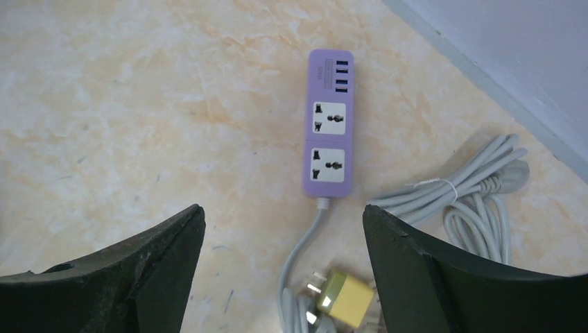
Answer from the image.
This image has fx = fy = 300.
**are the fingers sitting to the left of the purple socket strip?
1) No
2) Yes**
2

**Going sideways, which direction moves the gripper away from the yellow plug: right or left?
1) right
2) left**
2

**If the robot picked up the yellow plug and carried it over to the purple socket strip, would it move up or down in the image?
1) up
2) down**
1

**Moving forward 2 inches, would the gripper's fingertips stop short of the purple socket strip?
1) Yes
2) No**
1

